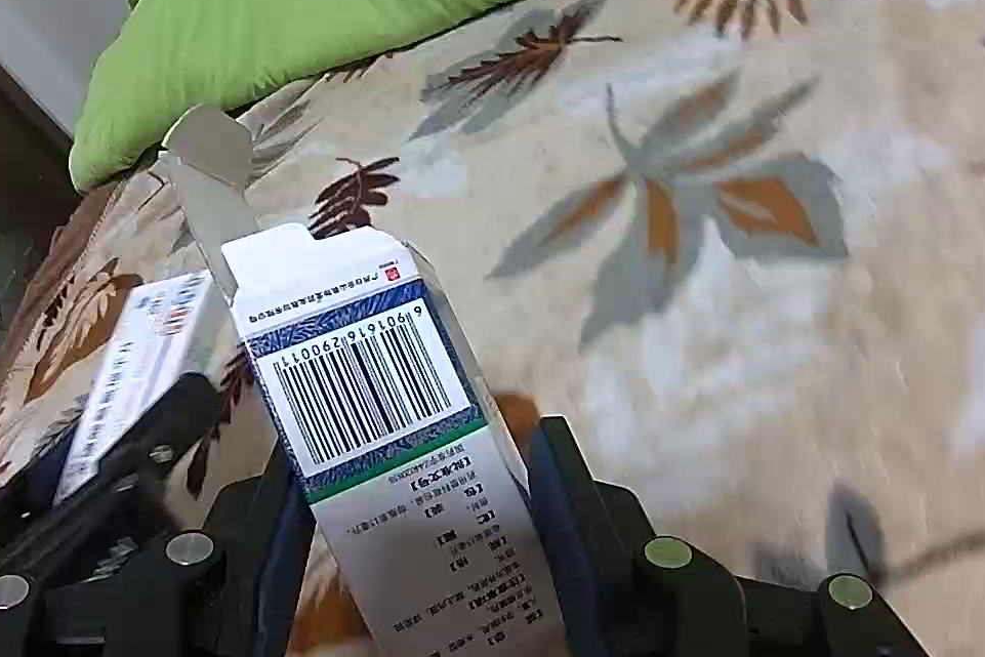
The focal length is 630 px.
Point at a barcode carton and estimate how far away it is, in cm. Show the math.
Position in the image: (394, 441)
Endpoints: (304, 494), (489, 405)
Apparent size = √((489 - 304)² + (494 - 405)²) = 205 px
Actual size ≈ 3.5 cm
Distance from the camera = focal length · actual size / apparent size = 630 · 3.5 / 205 = 10.8 cm
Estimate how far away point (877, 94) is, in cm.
20.7
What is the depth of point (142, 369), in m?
0.210
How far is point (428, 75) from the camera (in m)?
0.464
